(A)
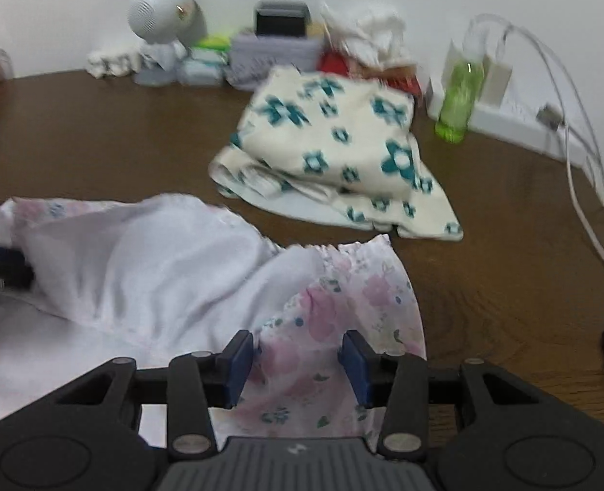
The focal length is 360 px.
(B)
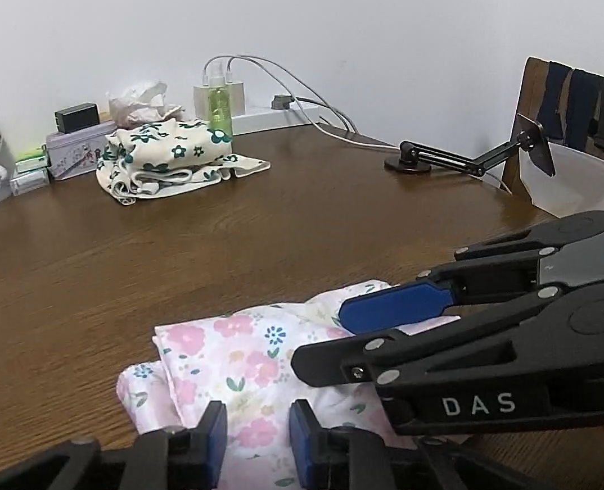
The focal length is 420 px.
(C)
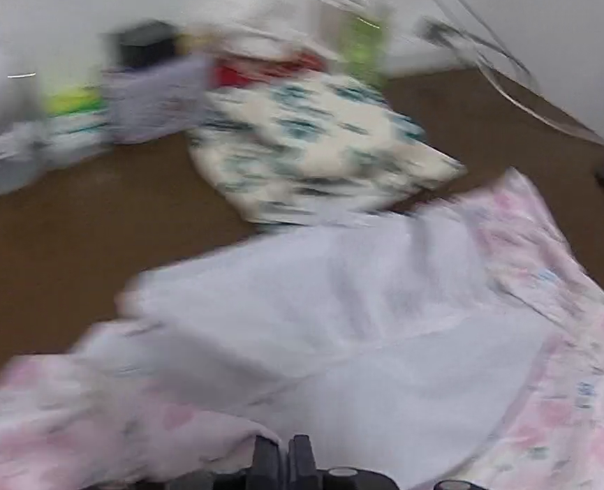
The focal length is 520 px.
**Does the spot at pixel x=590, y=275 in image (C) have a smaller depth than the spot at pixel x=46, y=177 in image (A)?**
no

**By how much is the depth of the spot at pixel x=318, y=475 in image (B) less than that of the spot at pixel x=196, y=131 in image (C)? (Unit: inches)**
12.8

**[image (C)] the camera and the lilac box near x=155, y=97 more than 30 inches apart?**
no

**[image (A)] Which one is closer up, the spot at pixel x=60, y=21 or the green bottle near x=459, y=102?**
green bottle near x=459, y=102

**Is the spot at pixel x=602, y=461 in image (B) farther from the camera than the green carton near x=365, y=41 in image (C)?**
no

